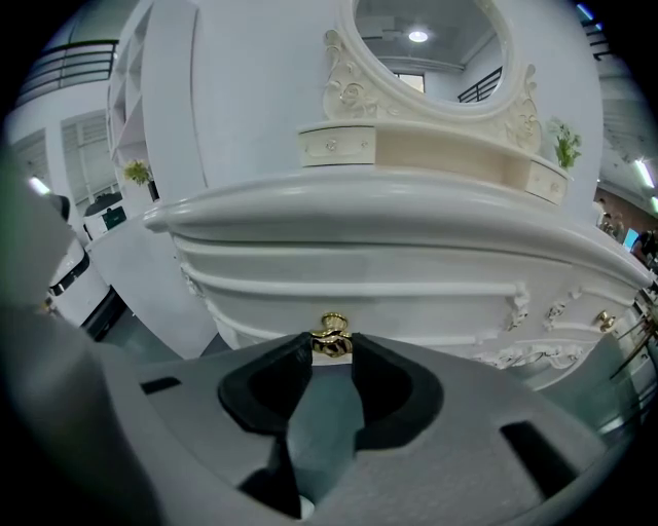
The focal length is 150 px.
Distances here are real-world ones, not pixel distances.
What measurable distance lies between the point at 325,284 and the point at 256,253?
5.4 cm

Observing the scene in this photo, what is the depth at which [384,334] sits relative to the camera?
4.70 inches

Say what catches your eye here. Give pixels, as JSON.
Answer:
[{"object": "gold knob", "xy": [331, 334]}]

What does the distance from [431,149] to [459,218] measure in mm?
378

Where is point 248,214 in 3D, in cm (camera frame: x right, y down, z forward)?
(-4.6, -2.5, 7.9)

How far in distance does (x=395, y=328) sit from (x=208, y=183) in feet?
3.087

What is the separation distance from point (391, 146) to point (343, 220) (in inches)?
13.55

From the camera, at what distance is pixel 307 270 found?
105mm

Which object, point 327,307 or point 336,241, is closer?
point 336,241

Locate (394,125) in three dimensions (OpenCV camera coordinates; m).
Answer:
(0.126, -0.263, 0.238)

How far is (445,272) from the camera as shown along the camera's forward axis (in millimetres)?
95

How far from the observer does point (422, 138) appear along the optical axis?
25.6 centimetres

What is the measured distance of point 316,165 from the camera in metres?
0.325

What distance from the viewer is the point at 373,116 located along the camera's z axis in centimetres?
30.7

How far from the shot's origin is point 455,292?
3.86 inches

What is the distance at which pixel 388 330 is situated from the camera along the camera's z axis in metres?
0.119

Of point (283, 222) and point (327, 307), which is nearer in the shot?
point (283, 222)

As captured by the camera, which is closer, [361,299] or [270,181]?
[270,181]
